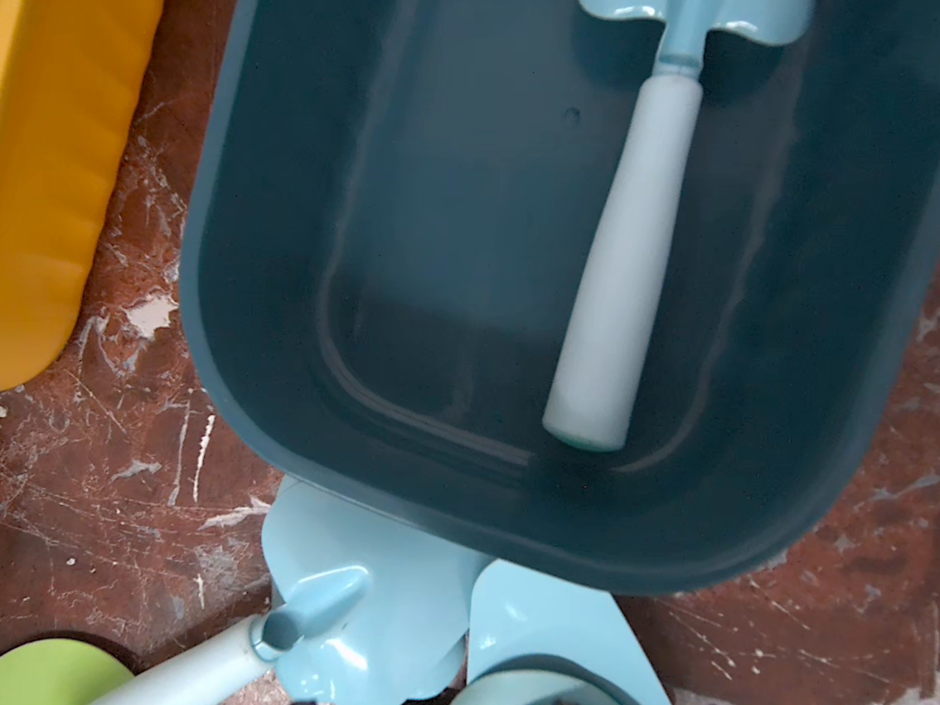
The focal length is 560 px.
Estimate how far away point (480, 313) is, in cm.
19.3
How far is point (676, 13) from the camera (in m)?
0.16
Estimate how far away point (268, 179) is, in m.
0.16
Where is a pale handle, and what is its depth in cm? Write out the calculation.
Location: (588, 401)
Endpoints: (589, 251), (665, 270)
Apparent span = √((665 − 589)² + (270 − 251)²) = 78 px
Actual span ≈ 2.2 cm
Depth = focal length × actual span / apparent span = 560 × 2.2 / 78 = 15.8 cm
